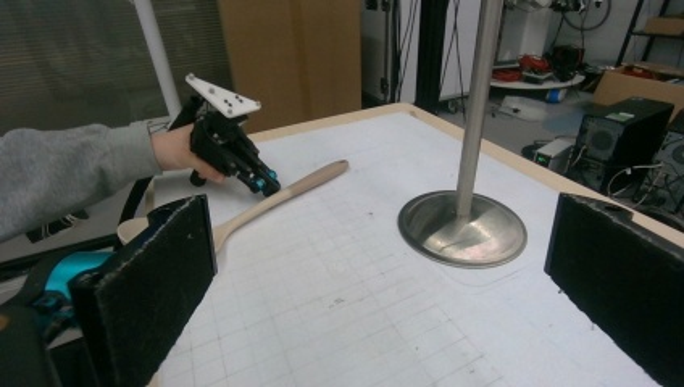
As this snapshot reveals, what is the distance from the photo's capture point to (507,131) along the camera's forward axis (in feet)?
7.911

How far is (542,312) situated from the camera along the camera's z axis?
0.311 m

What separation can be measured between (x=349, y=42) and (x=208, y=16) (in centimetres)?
116.9

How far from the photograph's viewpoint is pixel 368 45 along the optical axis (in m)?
2.535

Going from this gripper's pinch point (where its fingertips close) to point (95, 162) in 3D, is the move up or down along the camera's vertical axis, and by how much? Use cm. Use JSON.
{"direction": "up", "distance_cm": 4.5}

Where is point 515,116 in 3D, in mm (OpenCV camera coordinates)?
(1306, -572, 2625)

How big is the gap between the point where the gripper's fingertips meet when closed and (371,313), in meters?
0.232

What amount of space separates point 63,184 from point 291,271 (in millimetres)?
298

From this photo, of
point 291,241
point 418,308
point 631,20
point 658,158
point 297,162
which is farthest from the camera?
point 631,20

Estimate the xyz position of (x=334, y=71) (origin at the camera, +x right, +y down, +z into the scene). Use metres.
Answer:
(-0.043, -0.749, 2.167)

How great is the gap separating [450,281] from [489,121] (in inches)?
98.86

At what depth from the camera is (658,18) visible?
8.602 ft

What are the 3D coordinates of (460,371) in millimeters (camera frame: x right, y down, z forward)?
(92, 138, 269)

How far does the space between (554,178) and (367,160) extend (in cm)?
27.9

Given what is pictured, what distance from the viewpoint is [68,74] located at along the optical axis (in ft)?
7.905

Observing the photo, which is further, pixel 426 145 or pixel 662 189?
pixel 662 189

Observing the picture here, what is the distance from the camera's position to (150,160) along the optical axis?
46.4 cm

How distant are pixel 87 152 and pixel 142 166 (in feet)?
0.203

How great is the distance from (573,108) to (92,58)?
3542 millimetres

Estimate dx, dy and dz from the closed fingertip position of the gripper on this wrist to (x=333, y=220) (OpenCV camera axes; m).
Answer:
(-0.020, 0.028, 0.332)

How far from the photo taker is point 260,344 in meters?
0.299

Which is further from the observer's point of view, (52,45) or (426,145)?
(52,45)

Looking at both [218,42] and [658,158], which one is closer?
[658,158]

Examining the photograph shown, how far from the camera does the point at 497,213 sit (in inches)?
16.88

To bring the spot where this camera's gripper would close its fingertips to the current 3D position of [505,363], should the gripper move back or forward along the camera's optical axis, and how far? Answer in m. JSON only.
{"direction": "forward", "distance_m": 0.159}

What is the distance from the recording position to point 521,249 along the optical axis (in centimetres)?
37.7

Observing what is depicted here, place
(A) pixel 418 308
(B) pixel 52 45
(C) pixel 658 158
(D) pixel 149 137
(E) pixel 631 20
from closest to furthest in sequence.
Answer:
(A) pixel 418 308 < (D) pixel 149 137 < (C) pixel 658 158 < (B) pixel 52 45 < (E) pixel 631 20
